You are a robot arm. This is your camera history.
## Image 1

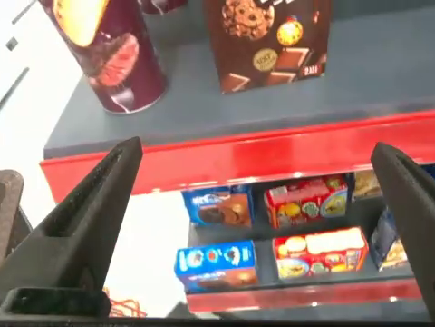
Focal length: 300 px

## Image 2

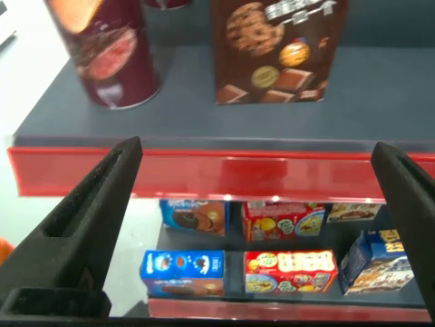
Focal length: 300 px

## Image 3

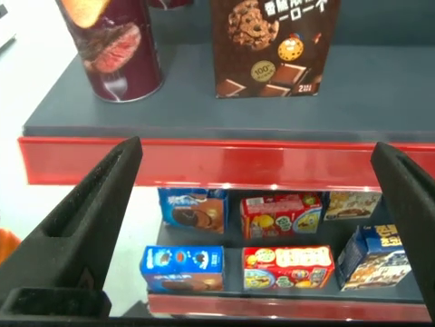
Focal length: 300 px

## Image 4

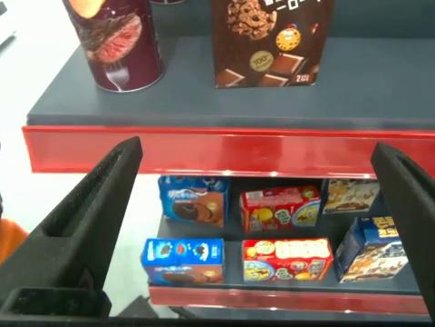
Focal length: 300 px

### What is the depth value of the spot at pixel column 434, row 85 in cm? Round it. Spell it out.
Twenty-five centimetres

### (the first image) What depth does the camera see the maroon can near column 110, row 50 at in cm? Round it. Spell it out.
Twenty-two centimetres

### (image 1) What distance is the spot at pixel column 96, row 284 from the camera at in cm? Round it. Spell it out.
Nine centimetres

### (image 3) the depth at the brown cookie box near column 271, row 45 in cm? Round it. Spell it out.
Twenty-two centimetres

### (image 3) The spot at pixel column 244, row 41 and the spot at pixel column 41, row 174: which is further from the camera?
The spot at pixel column 41, row 174

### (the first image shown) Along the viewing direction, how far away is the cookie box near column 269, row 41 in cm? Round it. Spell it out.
Twenty-two centimetres

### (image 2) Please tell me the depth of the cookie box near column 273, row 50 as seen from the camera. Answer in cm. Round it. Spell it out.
Twenty centimetres

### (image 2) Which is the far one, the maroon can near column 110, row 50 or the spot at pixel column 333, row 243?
The spot at pixel column 333, row 243

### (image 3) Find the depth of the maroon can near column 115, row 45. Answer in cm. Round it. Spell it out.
Twenty-two centimetres

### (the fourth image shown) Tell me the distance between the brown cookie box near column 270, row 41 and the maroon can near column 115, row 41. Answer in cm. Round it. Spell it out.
Twelve centimetres

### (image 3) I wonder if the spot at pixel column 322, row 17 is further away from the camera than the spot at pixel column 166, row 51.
No

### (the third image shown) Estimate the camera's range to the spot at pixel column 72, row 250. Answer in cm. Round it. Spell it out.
Eight centimetres

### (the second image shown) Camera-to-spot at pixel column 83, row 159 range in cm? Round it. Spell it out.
Twenty-three centimetres

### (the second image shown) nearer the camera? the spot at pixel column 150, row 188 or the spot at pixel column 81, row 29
The spot at pixel column 81, row 29

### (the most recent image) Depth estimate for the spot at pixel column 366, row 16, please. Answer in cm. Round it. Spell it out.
Thirty-four centimetres

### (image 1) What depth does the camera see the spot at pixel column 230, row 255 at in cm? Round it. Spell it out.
Fifty centimetres

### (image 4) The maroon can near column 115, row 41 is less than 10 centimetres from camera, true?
No

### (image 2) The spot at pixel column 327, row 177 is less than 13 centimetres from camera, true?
No

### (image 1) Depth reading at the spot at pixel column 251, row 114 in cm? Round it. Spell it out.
Twenty-three centimetres

